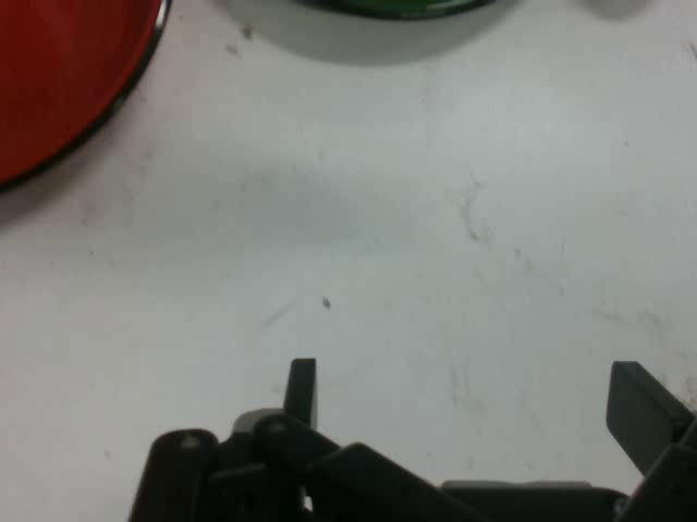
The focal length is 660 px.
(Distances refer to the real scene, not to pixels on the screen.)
The estimated distance from point (105, 226) to point (120, 270) is 0.022 metres.
Point (105, 226) lies at roughly 0.318 metres from the camera.
From the lens, point (261, 58) is about 0.335 metres away.
The image puts point (664, 370) at a depth of 0.338 metres.
